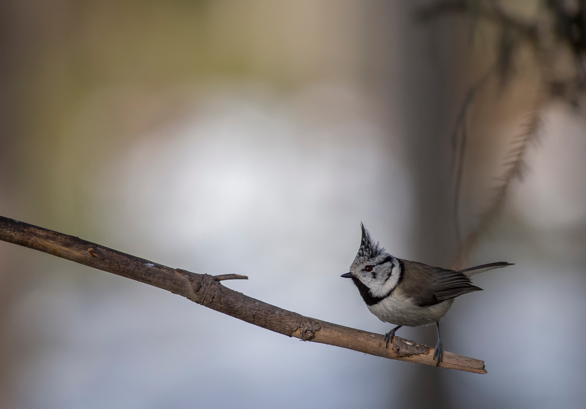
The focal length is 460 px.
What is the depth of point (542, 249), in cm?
30.2
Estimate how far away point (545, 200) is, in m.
0.28
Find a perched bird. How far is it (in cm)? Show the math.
Location: (408, 287)
Opposite edges: (342, 274), (481, 289)
Size in the image = √((481 - 342)² + (289 - 274)²) = 140 px
True size ≈ 8.8 cm
Depth = focal length · true size / size in the image = 460 · 8.8 / 140 = 28.9 cm
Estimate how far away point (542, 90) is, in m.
0.22
